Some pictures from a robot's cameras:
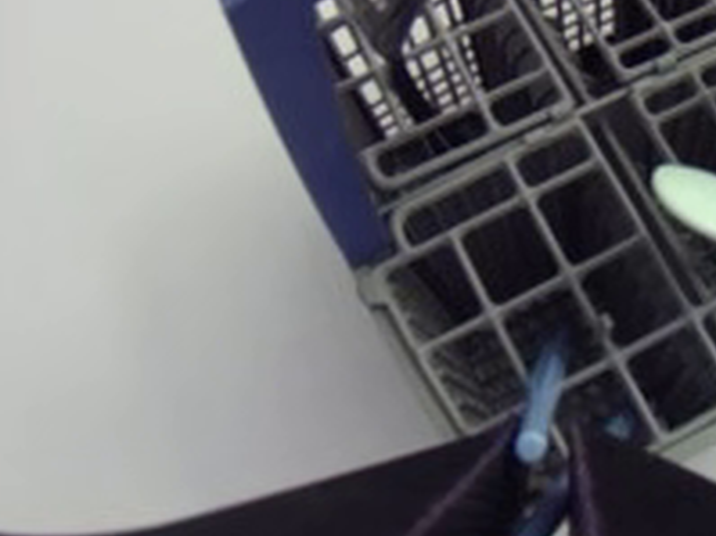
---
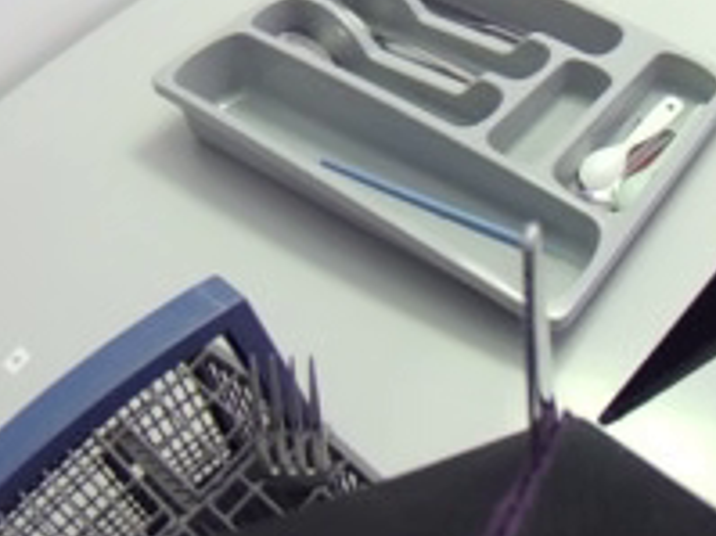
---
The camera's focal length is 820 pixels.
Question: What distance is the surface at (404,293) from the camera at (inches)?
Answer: Around 20.2 inches

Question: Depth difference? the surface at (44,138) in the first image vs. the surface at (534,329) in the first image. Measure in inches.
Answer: Around 8.0 inches

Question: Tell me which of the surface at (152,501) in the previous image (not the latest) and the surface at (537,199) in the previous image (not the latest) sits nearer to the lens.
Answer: The surface at (537,199) in the previous image (not the latest)

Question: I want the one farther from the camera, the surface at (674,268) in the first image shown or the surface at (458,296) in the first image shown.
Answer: The surface at (458,296) in the first image shown

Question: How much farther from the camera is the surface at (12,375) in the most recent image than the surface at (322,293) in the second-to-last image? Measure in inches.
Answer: 8.1 inches

